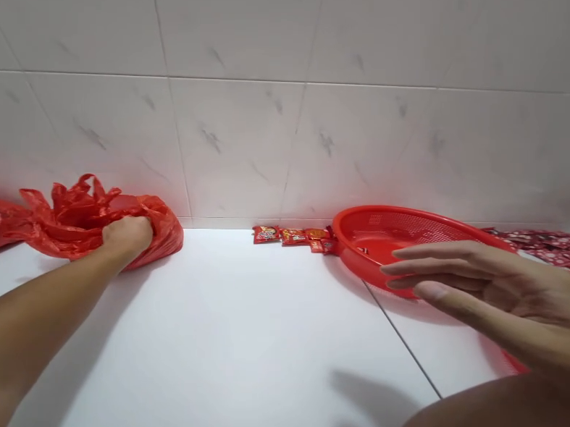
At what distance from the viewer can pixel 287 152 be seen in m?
0.54

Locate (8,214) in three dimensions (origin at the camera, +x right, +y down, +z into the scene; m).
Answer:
(-0.663, 0.001, 0.454)

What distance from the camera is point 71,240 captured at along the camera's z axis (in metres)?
0.35

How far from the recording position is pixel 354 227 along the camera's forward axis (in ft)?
2.22

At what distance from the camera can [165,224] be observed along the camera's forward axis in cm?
42.0

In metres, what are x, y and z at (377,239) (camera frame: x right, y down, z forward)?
(0.260, 0.102, 0.706)

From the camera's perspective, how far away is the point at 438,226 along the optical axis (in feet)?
2.31

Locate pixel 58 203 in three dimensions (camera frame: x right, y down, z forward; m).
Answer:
(-0.409, -0.025, 0.358)

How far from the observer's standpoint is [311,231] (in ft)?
2.21

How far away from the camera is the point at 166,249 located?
0.48m

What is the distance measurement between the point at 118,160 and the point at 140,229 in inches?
9.57

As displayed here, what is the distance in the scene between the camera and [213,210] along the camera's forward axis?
603 mm

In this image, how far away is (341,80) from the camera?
18.18 inches

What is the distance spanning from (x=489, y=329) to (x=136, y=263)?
1.632ft

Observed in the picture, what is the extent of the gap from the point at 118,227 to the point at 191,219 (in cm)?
25.0
